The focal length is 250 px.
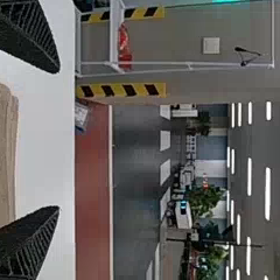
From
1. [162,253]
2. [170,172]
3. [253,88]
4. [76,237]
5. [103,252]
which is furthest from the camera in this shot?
[170,172]

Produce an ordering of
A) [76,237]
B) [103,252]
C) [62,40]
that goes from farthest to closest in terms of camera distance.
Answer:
[103,252] > [76,237] > [62,40]

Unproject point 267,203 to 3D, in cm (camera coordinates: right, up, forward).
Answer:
(307.8, -153.5, 583.2)

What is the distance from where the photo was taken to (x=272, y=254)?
17.671 feet

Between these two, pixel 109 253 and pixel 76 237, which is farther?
pixel 109 253

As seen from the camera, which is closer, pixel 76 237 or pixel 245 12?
pixel 245 12

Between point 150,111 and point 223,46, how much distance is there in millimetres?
3583

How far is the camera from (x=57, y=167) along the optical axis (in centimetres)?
54.7

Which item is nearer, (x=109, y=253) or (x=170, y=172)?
(x=109, y=253)

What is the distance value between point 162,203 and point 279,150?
134.70 inches

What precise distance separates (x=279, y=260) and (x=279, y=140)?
245.6 cm

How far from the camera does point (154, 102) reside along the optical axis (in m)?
2.552

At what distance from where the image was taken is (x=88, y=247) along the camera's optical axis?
2.516 metres

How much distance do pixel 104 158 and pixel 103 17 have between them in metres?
1.483

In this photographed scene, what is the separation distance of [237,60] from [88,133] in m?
1.504

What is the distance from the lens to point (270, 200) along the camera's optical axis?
574.1 cm

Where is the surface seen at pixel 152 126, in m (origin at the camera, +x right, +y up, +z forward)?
(0.290, 0.305, 5.740)

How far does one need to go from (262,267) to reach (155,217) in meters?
3.132

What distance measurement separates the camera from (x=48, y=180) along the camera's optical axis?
1.695 ft

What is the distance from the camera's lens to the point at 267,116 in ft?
19.101

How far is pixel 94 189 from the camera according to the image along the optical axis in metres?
2.677

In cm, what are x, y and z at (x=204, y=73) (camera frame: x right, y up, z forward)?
(50.4, 52.1, 192.3)

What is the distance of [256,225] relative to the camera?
709.7cm
